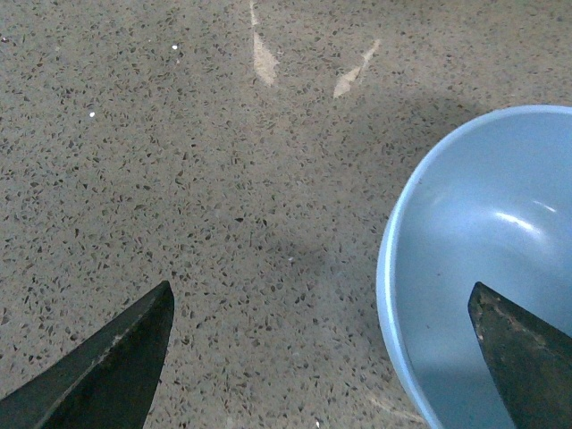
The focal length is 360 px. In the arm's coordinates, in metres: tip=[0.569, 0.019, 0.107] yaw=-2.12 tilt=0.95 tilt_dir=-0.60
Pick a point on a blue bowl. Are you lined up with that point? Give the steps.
Blue bowl: pixel (481, 214)
Spot straight below the gripper: (292, 323)
Gap right in the picture ≈ 0.088 m
Gap up in the picture ≈ 0.052 m
Picture right, in the arm's axes = (cos(yaw), sin(yaw)) = (cos(-2.12), sin(-2.12)) = (-0.522, -0.853)
Picture up, in the arm's axes = (-sin(yaw), cos(yaw)) = (0.853, -0.522)
Move = gap right × picture right + gap up × picture up = 0.088 × (-0.522, -0.853) + 0.052 × (0.853, -0.522) = (-0.002, -0.102) m
Target = tip + move = (0.569, 0.019) + (-0.002, -0.102) = (0.567, -0.083) m
Distance to move = √((-0.002)² + (-0.102)²) = 0.102 m
Lined up (within 0.02 m)? 0.102 ≥ 0.02, so no
